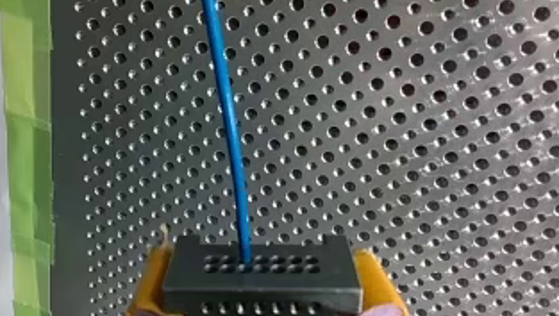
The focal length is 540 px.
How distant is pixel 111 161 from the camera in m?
0.436

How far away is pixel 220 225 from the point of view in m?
0.439

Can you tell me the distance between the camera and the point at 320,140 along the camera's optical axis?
390mm

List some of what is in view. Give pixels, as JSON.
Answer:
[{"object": "blue cable", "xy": [227, 111]}, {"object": "dark grey connector", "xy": [261, 286]}]

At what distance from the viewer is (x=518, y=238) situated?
1.281 ft

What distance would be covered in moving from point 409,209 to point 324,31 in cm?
14.4

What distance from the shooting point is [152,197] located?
1.443 ft

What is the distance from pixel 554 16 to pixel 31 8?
34.1 cm

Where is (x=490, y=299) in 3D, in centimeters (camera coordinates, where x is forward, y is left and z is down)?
(41.9, -16.2, 10.9)

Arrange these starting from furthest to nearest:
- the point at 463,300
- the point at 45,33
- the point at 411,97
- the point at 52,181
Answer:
the point at 52,181
the point at 463,300
the point at 45,33
the point at 411,97

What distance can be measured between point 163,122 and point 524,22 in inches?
9.76

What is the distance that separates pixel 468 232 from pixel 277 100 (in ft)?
0.554

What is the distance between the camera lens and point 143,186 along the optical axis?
1.430 feet

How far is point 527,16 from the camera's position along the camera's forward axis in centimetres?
32.5

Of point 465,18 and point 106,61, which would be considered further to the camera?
point 106,61

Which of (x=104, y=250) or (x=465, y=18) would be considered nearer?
(x=465, y=18)

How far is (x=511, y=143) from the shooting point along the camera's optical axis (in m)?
0.361

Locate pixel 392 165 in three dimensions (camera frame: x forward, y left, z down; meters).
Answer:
(0.384, -0.079, 0.005)
